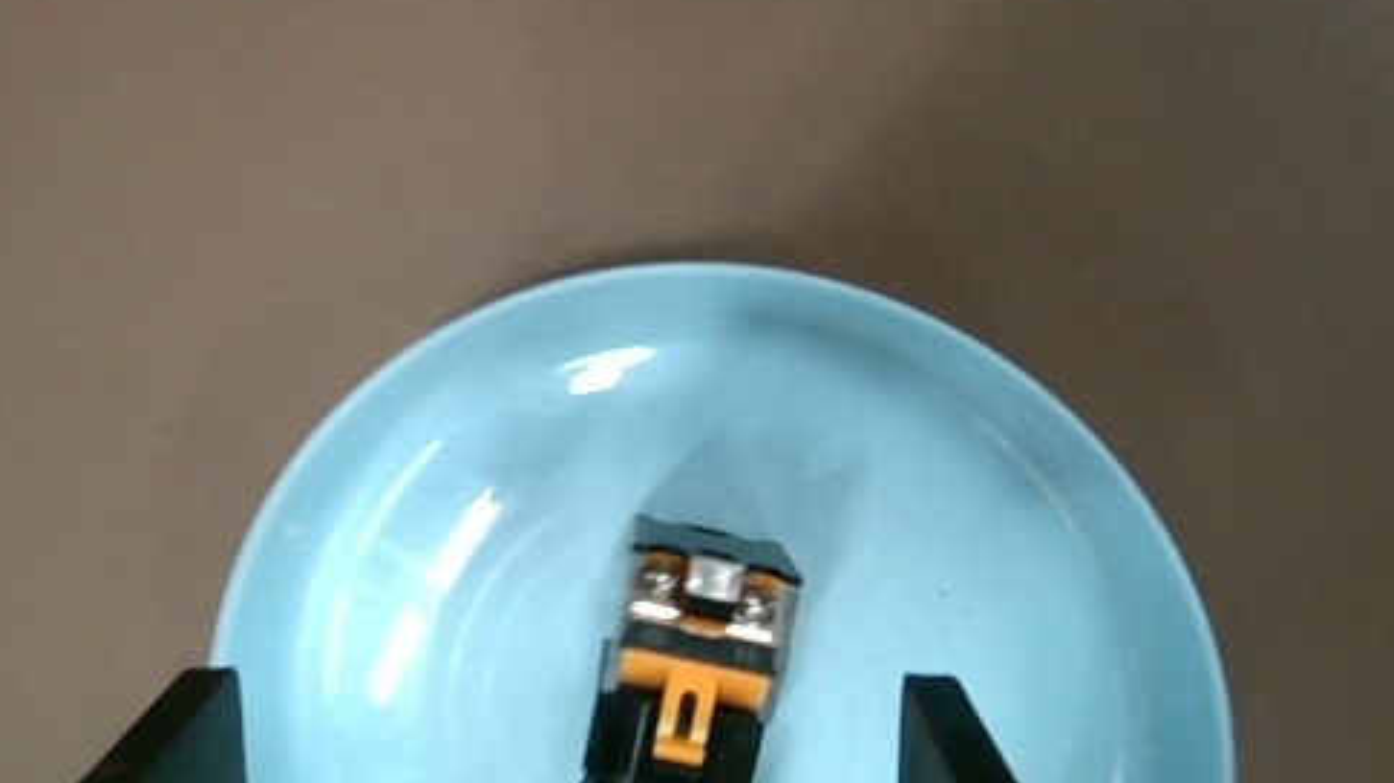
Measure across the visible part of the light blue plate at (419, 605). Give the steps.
True size ~ 17.8 cm
Opposite edges: (220, 628), (1208, 628)
Size in pixels = 1208 - 220 = 988 px
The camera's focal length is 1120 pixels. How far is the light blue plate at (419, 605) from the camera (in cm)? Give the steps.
Depth = focal length * true size / size in pixels = 1120 * 17.8 / 988 = 20.2 cm
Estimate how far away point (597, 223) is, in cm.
21.3
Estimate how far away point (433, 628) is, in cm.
21.7
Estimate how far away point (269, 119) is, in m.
0.218
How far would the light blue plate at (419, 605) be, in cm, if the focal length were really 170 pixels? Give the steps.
Depth = focal length * true size / size in pixels = 170 * 17.8 / 988 = 3.1 cm
